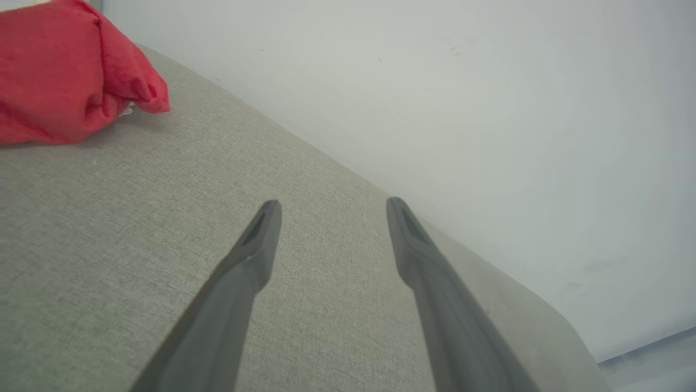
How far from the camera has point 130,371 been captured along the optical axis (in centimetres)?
14.6

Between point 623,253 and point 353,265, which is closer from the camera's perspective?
point 353,265

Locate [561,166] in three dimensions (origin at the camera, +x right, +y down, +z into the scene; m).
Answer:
(0.492, -0.049, 0.600)

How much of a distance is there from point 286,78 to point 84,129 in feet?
1.384

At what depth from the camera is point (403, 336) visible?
0.268m

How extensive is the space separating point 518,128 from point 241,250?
648 millimetres

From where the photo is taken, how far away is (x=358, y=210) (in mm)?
382

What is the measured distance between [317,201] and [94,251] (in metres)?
0.217

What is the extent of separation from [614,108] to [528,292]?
0.423 metres

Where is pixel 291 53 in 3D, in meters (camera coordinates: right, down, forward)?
(-0.115, -0.275, 0.546)

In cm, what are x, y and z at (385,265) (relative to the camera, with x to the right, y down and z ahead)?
(4.7, 9.6, 32.6)

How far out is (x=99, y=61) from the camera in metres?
0.199

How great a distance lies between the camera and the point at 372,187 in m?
0.479

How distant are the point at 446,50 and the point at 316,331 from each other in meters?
0.528

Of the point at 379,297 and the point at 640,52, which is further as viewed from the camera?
the point at 640,52

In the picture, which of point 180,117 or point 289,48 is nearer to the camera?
point 180,117

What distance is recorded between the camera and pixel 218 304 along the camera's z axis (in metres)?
0.067

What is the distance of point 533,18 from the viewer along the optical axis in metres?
0.468

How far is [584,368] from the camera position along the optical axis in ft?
1.535

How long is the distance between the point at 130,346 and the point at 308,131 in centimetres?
52.6

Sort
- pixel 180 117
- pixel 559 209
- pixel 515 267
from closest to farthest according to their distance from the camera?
pixel 180 117, pixel 559 209, pixel 515 267

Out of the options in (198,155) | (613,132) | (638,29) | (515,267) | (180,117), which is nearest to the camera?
(198,155)

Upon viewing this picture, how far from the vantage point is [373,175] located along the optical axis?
662mm
